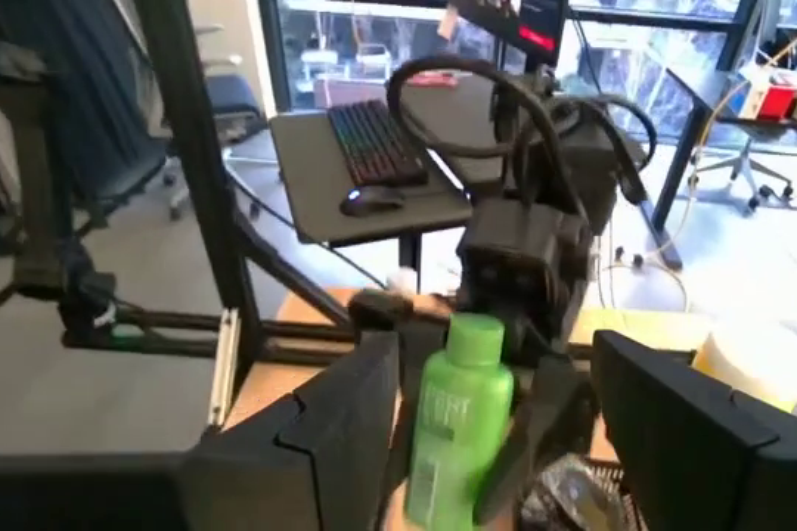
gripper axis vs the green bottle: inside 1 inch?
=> no
